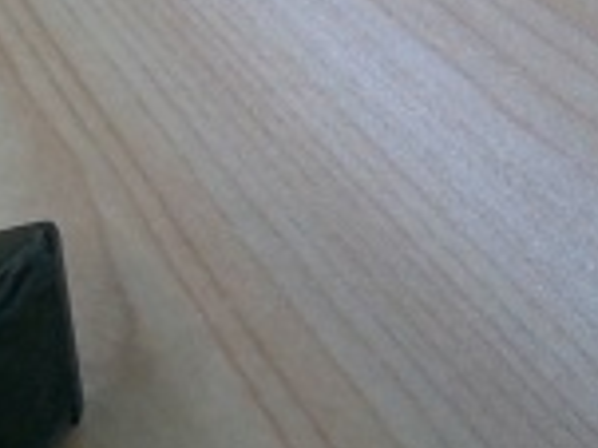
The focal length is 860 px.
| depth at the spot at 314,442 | 9.5 cm |
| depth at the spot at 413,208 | 10.5 cm |
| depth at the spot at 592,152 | 10.5 cm |
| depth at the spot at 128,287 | 10.6 cm |
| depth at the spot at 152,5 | 12.3 cm |
